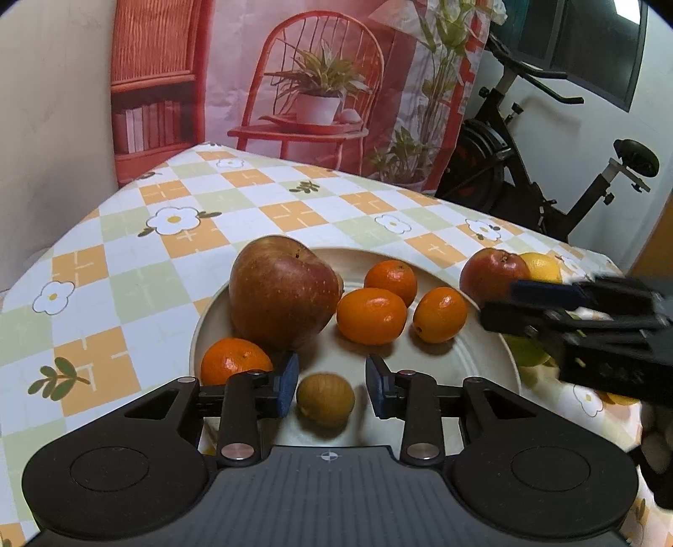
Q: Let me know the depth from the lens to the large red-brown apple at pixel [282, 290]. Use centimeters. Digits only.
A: 15.1
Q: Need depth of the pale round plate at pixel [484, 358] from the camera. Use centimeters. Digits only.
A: 19.8
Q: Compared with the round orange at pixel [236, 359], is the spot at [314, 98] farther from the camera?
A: Yes.
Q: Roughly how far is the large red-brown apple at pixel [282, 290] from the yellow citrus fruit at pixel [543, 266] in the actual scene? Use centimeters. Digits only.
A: 24.7
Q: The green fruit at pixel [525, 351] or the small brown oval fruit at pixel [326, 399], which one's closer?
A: small brown oval fruit
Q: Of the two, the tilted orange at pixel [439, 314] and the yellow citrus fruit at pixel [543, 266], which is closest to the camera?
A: tilted orange
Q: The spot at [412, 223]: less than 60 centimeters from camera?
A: Yes.
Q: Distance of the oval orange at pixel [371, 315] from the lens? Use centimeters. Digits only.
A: 18.4
